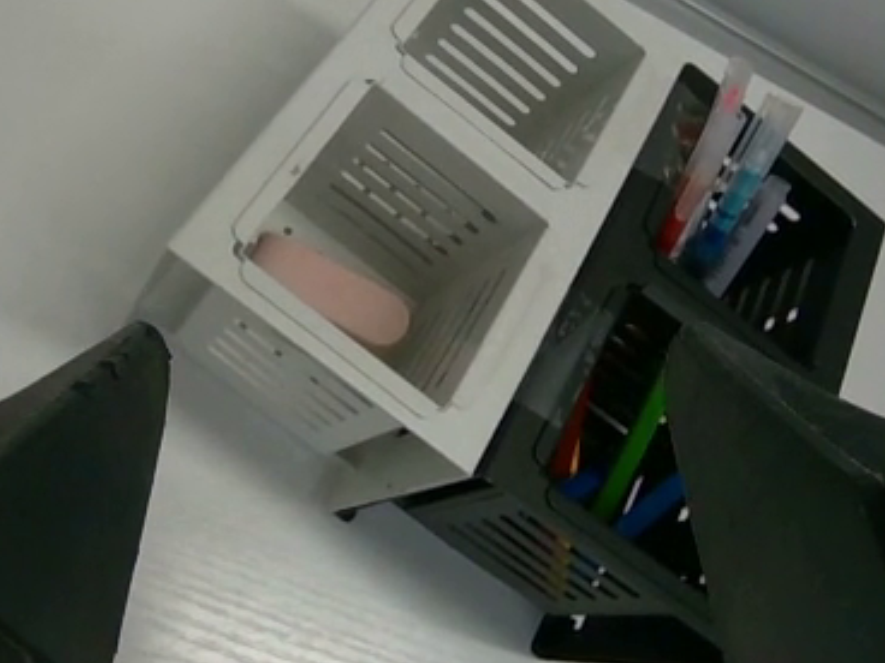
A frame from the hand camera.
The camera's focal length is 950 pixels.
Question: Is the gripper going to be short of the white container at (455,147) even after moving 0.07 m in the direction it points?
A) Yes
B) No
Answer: A

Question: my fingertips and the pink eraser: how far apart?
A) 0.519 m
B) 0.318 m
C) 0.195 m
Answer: C

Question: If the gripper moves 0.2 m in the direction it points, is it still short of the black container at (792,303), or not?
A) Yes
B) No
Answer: B

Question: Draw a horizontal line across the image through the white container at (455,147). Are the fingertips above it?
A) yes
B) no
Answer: B

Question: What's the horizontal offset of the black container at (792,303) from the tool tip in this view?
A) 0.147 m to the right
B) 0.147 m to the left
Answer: A

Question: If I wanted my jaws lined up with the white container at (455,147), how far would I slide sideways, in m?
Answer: 0.012 m to the right

